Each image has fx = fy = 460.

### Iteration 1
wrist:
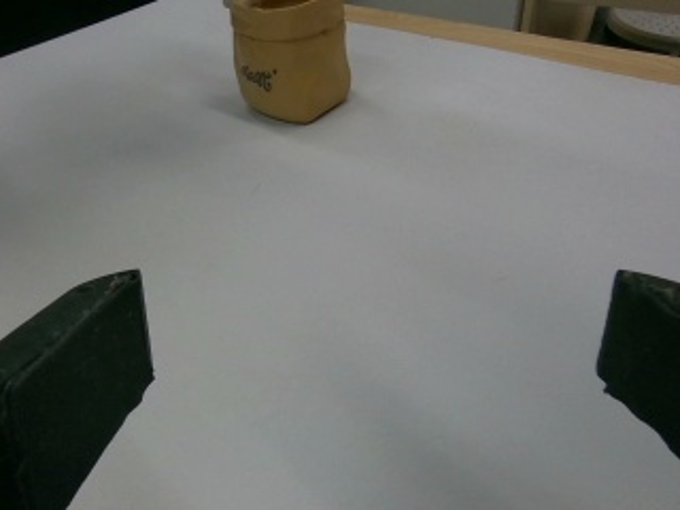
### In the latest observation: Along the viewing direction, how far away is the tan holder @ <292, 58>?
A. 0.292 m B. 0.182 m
A. 0.292 m

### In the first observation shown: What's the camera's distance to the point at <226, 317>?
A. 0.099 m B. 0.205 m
B. 0.205 m


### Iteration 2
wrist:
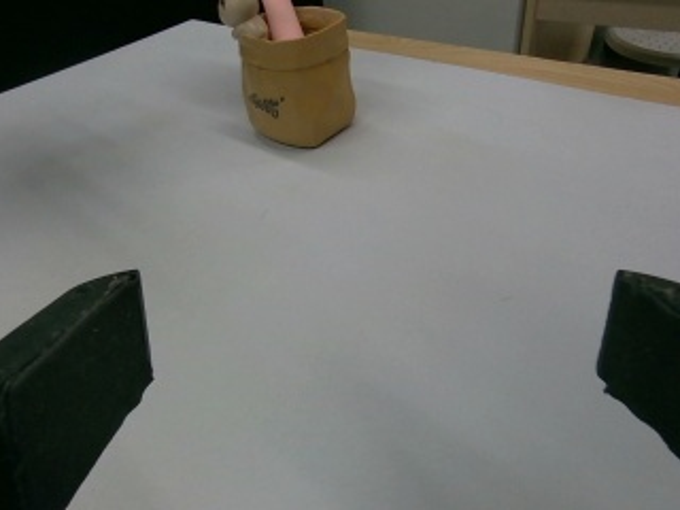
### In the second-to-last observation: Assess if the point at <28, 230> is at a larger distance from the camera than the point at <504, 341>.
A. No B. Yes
B. Yes

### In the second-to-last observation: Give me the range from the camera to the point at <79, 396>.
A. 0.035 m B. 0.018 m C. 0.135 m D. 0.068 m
D. 0.068 m

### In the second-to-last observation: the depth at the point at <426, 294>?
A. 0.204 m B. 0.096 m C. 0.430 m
A. 0.204 m

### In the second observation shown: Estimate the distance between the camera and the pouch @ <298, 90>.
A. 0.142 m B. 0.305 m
B. 0.305 m

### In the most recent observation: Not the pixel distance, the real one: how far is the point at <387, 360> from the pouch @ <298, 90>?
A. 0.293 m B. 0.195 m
B. 0.195 m

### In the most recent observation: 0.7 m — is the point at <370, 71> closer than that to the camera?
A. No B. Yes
B. Yes

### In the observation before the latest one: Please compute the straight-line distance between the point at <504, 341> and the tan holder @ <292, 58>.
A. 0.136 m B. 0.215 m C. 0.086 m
B. 0.215 m

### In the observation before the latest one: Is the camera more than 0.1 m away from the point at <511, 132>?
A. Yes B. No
A. Yes

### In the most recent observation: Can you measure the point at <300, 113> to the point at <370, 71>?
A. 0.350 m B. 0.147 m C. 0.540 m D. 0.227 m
B. 0.147 m

